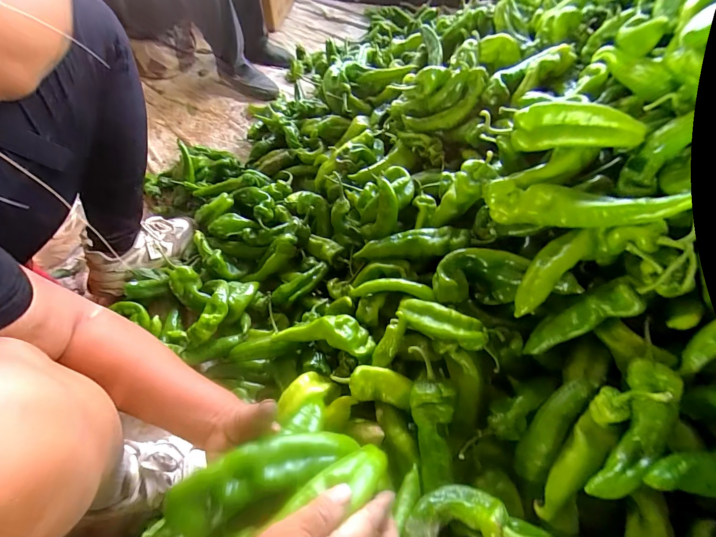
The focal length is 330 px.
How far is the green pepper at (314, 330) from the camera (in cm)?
52.6
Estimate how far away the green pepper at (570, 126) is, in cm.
39.5
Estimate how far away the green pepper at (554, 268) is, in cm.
38.4
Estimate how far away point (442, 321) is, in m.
0.417
